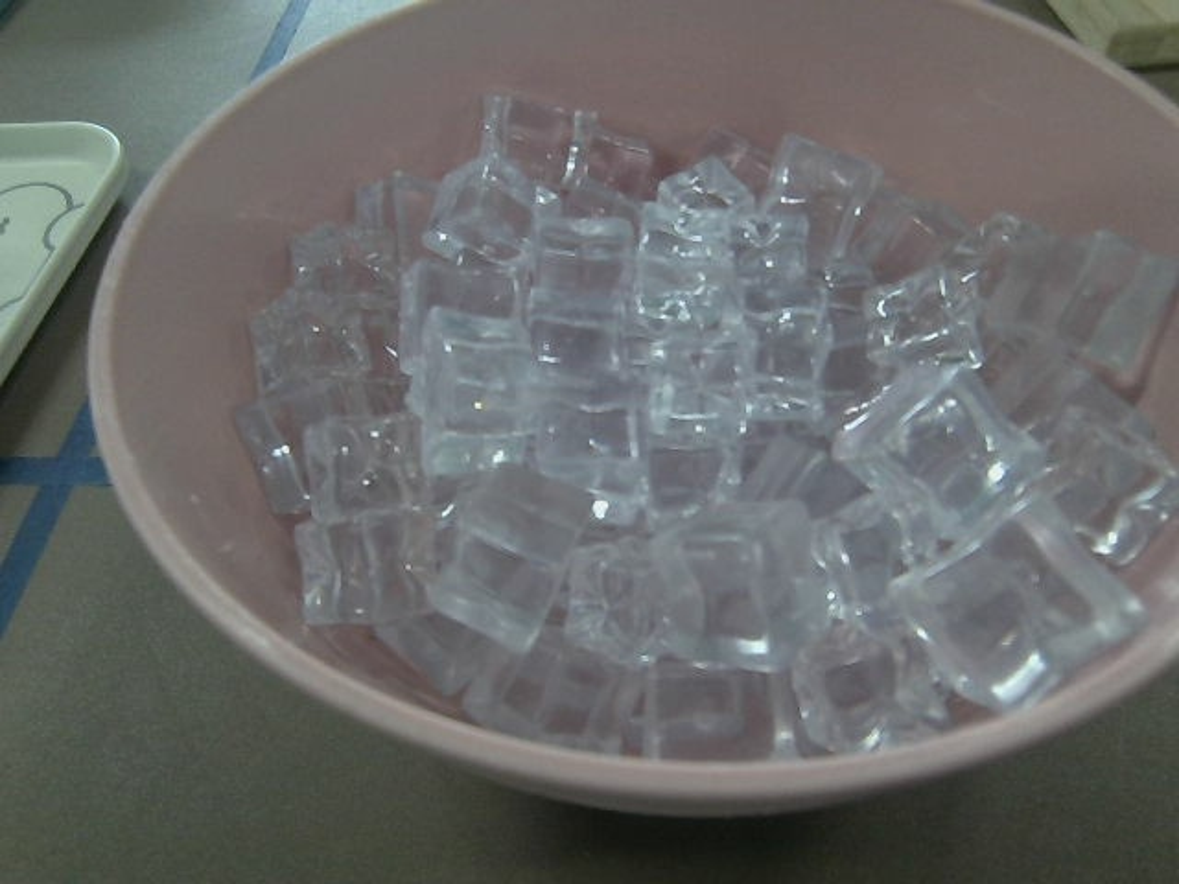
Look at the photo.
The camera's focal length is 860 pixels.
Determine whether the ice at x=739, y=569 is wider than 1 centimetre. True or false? true
